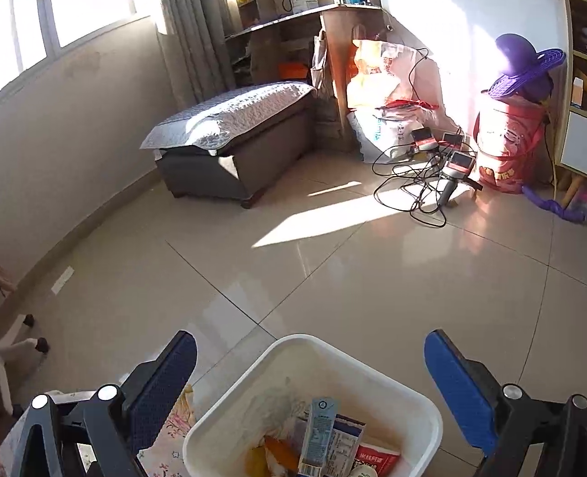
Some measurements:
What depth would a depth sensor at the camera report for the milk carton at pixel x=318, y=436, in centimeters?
Approx. 29.2 centimeters.
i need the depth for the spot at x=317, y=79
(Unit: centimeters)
Approx. 109.2 centimeters.
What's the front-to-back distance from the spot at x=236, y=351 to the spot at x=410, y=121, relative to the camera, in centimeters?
Approx. 40.7 centimeters.
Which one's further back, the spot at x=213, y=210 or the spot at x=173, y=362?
The spot at x=213, y=210.
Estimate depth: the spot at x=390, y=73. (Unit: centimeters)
Approx. 97.0 centimeters.
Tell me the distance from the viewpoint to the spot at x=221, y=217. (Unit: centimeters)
Approx. 109.3 centimeters.
